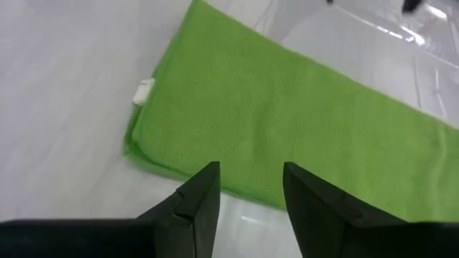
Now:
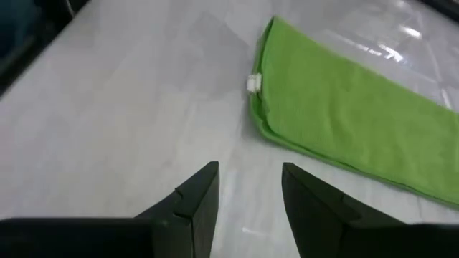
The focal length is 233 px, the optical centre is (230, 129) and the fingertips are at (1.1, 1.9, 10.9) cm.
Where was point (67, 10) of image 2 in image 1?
out of view
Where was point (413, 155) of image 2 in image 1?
[371, 182]
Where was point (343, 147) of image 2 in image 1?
[268, 177]
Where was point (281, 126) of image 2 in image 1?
[168, 150]
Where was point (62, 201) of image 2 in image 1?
out of view
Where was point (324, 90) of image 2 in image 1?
[253, 97]
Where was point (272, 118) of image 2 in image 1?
[150, 139]
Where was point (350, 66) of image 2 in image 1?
[301, 63]
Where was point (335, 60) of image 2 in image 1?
[280, 55]
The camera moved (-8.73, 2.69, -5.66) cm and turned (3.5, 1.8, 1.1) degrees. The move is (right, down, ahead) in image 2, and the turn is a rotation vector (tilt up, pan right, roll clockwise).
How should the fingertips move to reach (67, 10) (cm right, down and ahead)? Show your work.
Match in image 1: out of view, so can't triangulate
Estimated depth ~ 18.5 cm
Right of the camera ~ -13.1 cm
Down from the camera ~ -9.6 cm
From the fingertips = (right, down, depth) - fingertips = (-13.1, -9.6, 18.5) - (1.1, 1.9, 10.9) = (-14.2, -11.5, 7.6) cm
Would closing now pinch that exact spot? no
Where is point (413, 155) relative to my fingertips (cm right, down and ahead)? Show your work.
Match in image 1: (371, 182)
Lens distortion: small
With the camera's turn undone = (371, 182) rotated by (-3.5, -1.8, -1.1) degrees = (364, 193)
Shift in x = 364 - 413 = -49 px
Pixels from centre = 364 - 230 = 134 px
Depth = (focal length * move right - pixels from centre * move ahead) / shift = (233 * (-8.73) - 134 * (-5.66)) / (-49) = (-2034.09 - (-758.44)) / (-49) = -1275.65 / (-49) = 26.0 cm
Right of the camera ~ 20.7 cm
Down from the camera ~ 2.8 cm
From the fingertips = (right, down, depth) - fingertips = (20.7, 2.8, 26.0) - (1.1, 1.9, 10.9) = (19.6, 0.9, 15.1) cm
Would closing now pinch that exact spot? no
